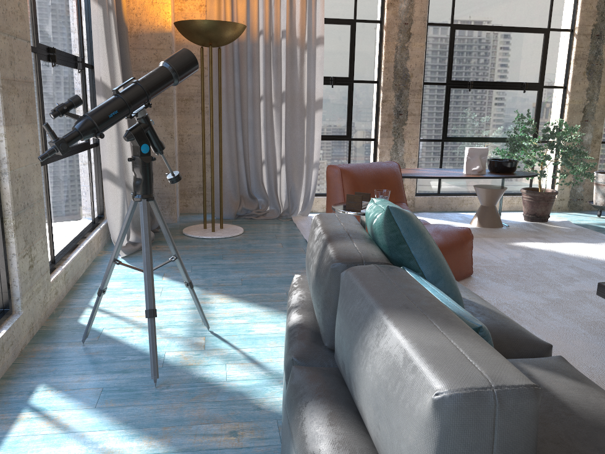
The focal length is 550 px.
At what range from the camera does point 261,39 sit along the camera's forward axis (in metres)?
5.58

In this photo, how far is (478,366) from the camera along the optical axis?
40.6 inches

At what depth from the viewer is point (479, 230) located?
538 cm

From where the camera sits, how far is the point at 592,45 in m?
6.24

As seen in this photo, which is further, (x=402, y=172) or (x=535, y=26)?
(x=535, y=26)

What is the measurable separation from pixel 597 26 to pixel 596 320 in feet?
14.7

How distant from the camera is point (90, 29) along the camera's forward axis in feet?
14.5

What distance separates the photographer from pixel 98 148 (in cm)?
461

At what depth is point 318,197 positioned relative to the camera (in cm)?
616

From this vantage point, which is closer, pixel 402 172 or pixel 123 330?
pixel 123 330

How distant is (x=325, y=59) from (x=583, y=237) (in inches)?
124

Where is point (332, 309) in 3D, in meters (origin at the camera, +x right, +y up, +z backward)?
(0.10, -0.27, -1.80)

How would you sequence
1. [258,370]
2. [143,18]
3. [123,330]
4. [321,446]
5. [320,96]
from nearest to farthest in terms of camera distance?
[321,446], [258,370], [123,330], [143,18], [320,96]

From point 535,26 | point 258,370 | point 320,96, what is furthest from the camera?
point 535,26

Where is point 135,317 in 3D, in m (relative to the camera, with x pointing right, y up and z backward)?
(-0.93, -0.50, -3.03)

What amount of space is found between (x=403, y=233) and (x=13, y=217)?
1.79m

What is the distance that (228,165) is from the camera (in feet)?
18.7

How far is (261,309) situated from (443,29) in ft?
14.0

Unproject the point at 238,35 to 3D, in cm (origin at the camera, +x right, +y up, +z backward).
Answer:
(-55, 164, -472)

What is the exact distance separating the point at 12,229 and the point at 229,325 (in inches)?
45.6

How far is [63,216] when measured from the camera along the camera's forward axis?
3578mm

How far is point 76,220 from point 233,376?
6.97 ft
